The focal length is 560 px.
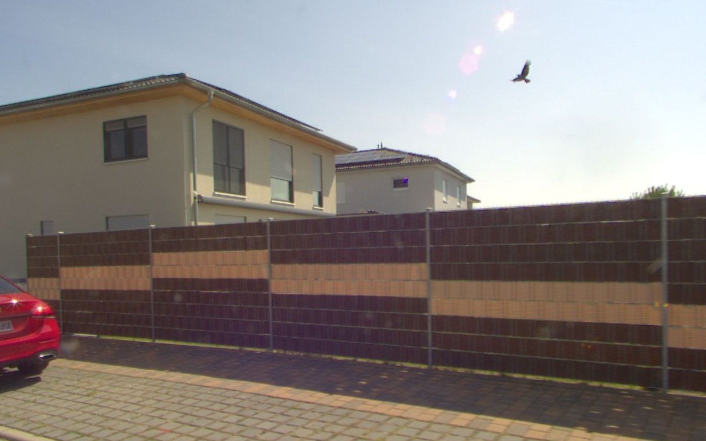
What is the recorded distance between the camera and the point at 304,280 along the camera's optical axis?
7.80 m

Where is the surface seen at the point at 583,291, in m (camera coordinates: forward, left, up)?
(5.83, -2.40, -0.72)

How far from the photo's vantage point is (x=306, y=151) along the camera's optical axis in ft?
73.5

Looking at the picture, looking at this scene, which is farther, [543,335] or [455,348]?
[455,348]

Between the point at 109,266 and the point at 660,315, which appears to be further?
the point at 109,266

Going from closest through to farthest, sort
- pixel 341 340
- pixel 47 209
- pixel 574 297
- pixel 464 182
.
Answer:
pixel 574 297, pixel 341 340, pixel 47 209, pixel 464 182

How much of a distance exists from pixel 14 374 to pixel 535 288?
6.69 m

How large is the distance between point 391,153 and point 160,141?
816 inches

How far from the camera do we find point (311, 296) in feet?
25.3

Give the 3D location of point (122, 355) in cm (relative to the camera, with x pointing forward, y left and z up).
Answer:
(819, 342, -193)

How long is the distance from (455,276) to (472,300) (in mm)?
343

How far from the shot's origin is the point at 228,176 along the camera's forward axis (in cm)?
1752

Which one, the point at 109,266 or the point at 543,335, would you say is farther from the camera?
the point at 109,266

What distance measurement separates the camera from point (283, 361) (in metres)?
7.40

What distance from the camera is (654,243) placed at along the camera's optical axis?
18.0 feet

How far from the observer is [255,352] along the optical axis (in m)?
7.98

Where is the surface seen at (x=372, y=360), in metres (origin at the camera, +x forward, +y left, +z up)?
(7.13, -0.25, -1.73)

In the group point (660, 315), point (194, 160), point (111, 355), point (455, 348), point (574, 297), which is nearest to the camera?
point (660, 315)

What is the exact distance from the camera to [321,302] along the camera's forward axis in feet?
25.1

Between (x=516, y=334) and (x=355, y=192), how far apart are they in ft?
88.1

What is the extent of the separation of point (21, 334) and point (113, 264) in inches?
134

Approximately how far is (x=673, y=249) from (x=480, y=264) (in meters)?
1.94

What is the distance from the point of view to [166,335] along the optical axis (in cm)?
916
